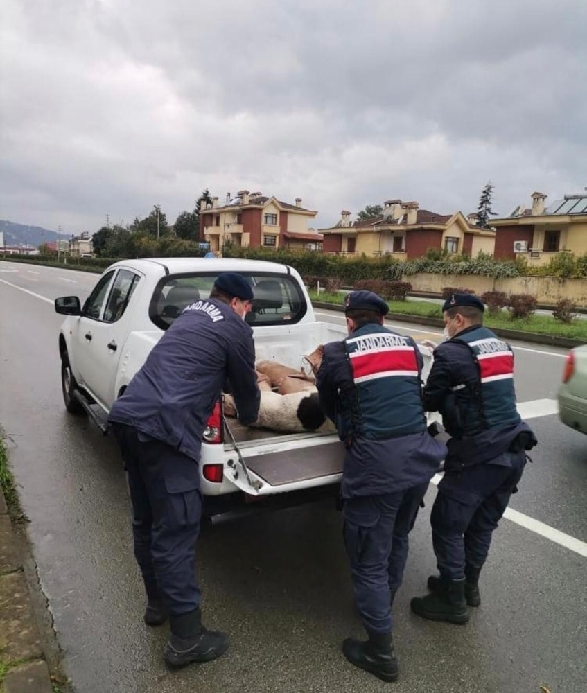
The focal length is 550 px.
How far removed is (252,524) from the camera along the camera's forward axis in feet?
12.9

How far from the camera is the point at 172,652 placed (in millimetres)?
2527

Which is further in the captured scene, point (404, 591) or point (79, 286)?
point (79, 286)

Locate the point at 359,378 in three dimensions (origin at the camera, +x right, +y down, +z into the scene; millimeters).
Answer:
(308, 147, 2572)

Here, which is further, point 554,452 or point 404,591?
point 554,452

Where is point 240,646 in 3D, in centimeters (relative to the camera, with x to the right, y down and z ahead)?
(-26, 147, 269)

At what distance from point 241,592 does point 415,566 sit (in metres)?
1.11

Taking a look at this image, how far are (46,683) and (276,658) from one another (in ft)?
3.29

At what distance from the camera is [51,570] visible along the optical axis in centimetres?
330

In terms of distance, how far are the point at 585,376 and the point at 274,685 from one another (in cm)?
396

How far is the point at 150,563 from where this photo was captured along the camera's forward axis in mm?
2801

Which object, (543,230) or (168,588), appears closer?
(168,588)

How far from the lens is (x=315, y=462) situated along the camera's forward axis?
2984 mm

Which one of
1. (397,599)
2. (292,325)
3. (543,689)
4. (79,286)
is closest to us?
(543,689)

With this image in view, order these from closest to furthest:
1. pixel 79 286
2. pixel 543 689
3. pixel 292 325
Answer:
1. pixel 543 689
2. pixel 292 325
3. pixel 79 286

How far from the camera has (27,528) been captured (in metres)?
3.80

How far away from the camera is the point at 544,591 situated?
10.4ft

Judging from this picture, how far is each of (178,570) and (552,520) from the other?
2.89 m

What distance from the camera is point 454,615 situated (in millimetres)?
2900

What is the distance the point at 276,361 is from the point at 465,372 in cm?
209

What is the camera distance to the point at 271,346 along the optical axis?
462cm

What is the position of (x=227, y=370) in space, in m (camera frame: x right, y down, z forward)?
(-0.32, 0.12, 2.70)

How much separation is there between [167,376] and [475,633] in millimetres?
2041
